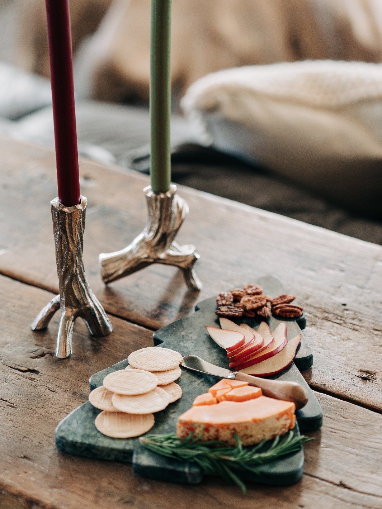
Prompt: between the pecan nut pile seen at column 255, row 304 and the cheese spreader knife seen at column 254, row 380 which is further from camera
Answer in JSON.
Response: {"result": "pecan nut pile"}

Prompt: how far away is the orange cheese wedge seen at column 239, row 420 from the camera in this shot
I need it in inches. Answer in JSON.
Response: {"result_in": 27.6}

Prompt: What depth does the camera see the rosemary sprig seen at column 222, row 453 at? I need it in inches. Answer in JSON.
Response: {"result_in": 27.6}

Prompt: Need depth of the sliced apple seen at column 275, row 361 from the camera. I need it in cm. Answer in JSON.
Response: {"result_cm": 81.3}

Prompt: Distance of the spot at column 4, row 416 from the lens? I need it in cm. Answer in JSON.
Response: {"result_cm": 77.9}

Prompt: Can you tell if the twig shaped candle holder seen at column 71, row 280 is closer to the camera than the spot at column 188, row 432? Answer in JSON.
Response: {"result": false}

